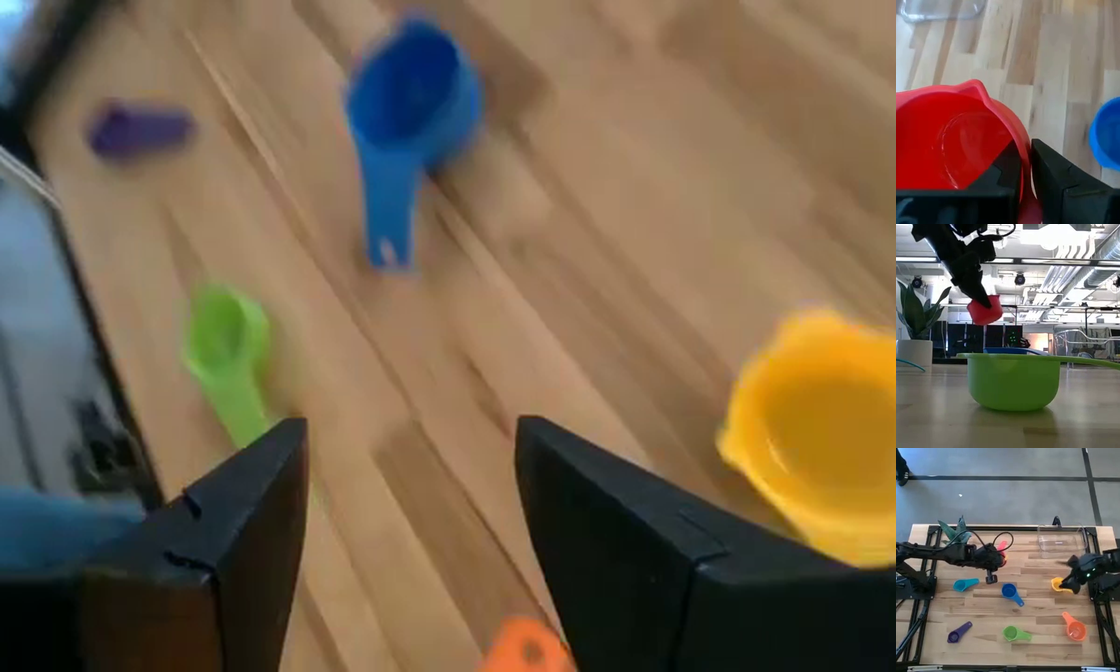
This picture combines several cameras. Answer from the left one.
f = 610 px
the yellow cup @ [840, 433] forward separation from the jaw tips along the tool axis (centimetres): 11.9
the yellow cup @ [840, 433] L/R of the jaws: right
